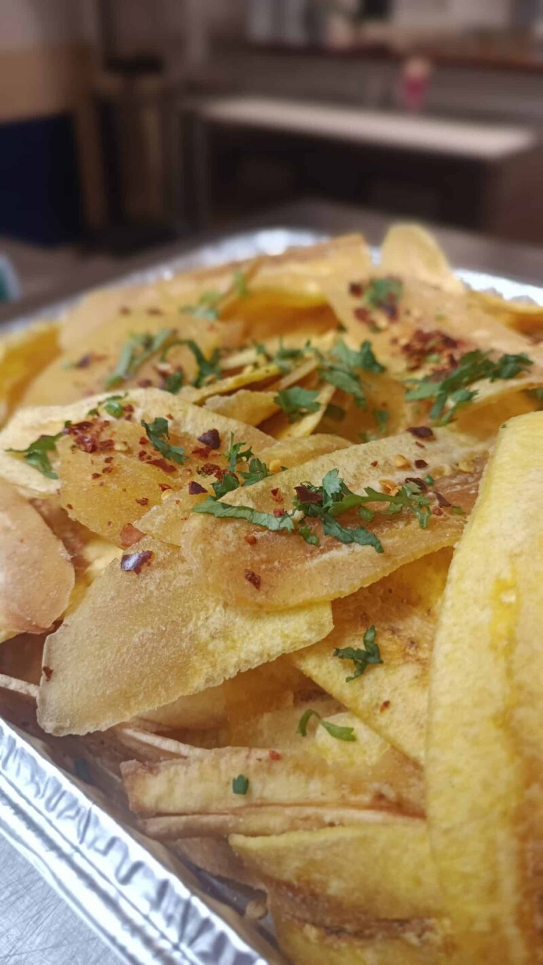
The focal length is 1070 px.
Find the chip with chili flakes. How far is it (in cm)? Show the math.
Position in the image: (174, 651)
Edge pixels: (41, 695), (328, 605)
Apparent size = √((328 - 41)² + (695 - 605)²) = 301 px
True size ≈ 7.5 cm
Depth = focal length × true size / apparent size = 1070 × 7.5 / 301 = 26.7 cm
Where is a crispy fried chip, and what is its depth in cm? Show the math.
Position in the image: (332, 557)
Edge pixels: (199, 571), (480, 467)
Apparent size = √((480 - 199)² + (571 - 467)²) = 300 px
True size ≈ 7.6 cm
Depth = focal length × true size / apparent size = 1070 × 7.6 / 300 = 27.1 cm
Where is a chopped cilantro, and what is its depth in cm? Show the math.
Position in the image: (463, 379)
Edge pixels: (408, 400), (526, 354)
Apparent size = √((526 - 408)² + (400 - 354)²) = 127 px
True size ≈ 4.0 cm
Depth = focal length × true size / apparent size = 1070 × 4.0 / 127 = 33.7 cm
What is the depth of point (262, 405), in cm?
34.1
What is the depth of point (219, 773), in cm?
26.2
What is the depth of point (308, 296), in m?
0.422
